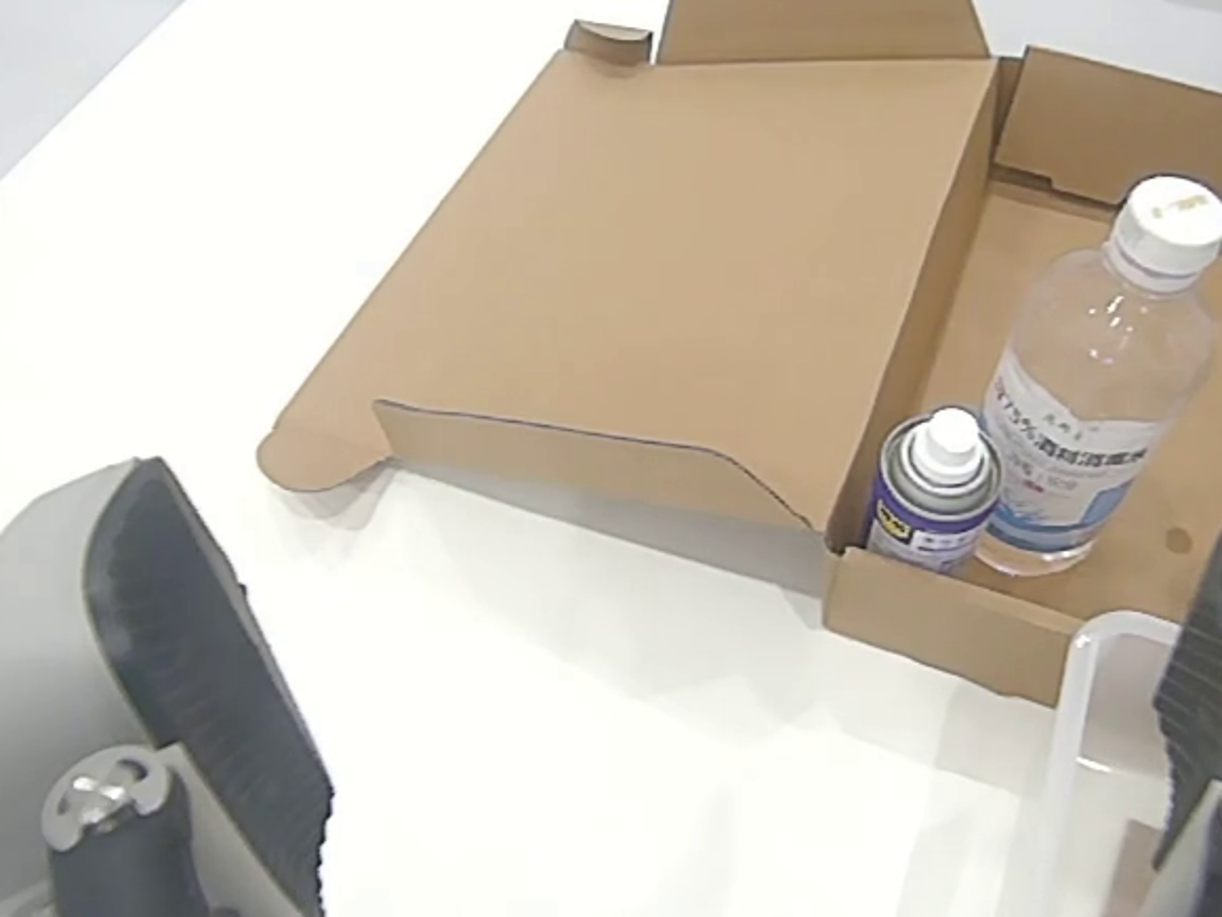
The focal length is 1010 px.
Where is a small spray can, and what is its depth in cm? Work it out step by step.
Position in the image: (937, 472)
Endpoints: (878, 474), (995, 498)
Size in the image = sqrt((995 - 878)^2 + (498 - 474)^2) = 119 px
True size: about 4.1 cm
Distance = focal length * true size / size in the image = 1010 * 4.1 / 119 = 34.8 cm
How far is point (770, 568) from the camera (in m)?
0.436
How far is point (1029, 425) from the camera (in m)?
0.352
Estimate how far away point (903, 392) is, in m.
0.451
